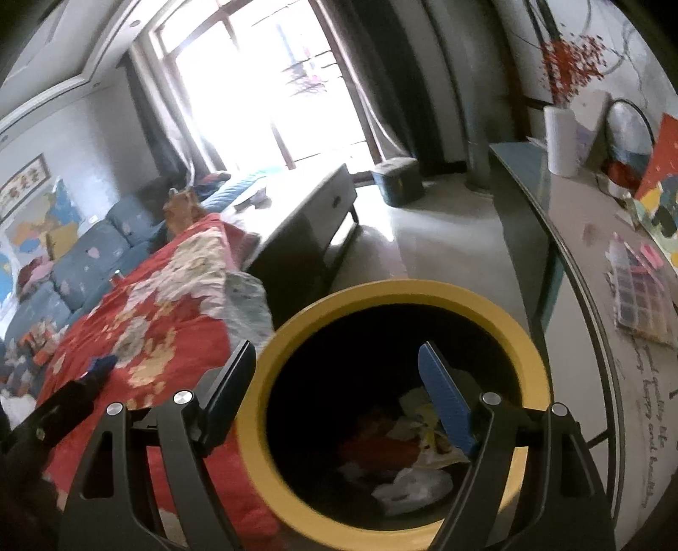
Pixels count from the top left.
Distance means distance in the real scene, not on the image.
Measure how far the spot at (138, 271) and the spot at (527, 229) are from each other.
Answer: Straight line: 42.7 in.
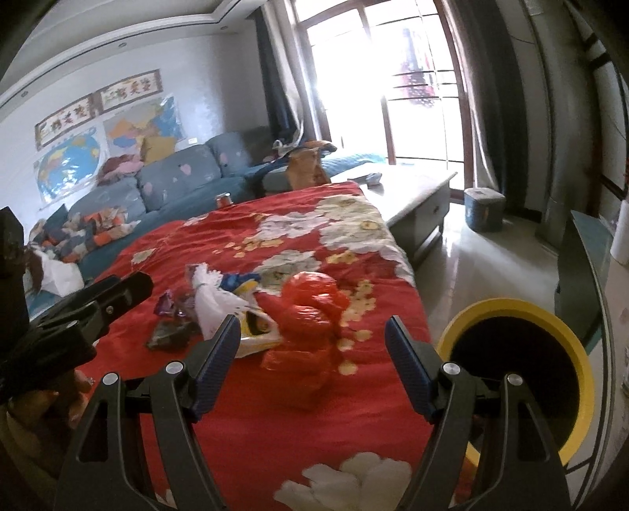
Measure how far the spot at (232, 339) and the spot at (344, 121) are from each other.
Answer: Straight line: 109.4 in.
